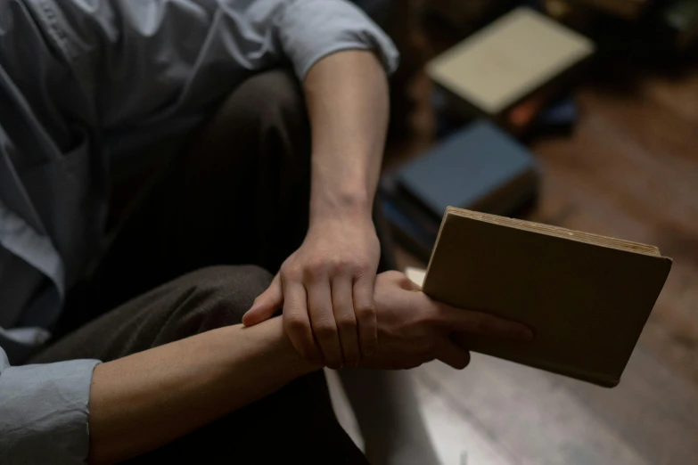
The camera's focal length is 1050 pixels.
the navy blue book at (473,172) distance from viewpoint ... 45.5 inches.
